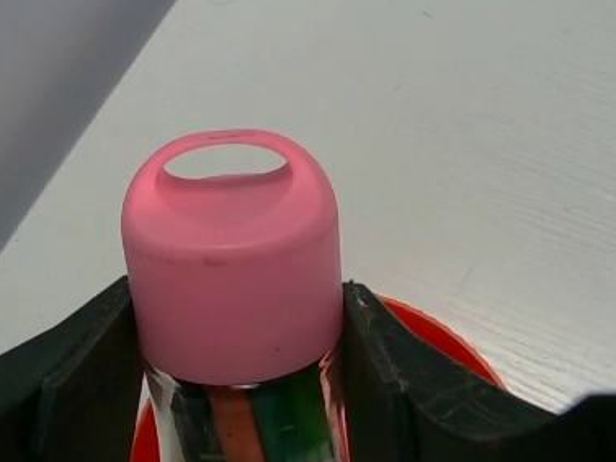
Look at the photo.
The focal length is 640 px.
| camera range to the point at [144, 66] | 0.43 meters |
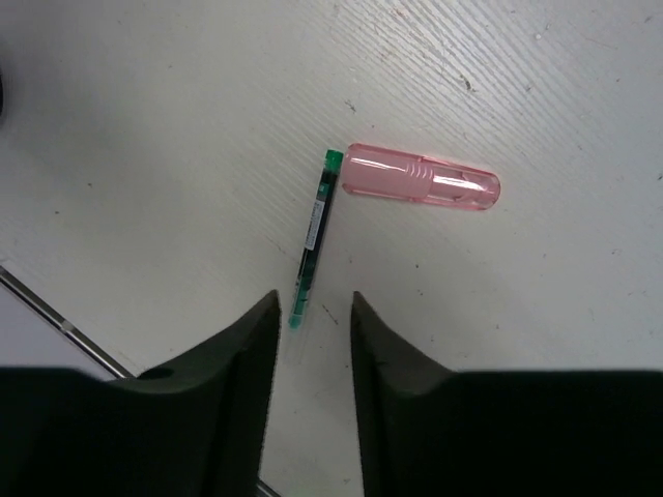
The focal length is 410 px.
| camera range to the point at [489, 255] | 0.23 meters |
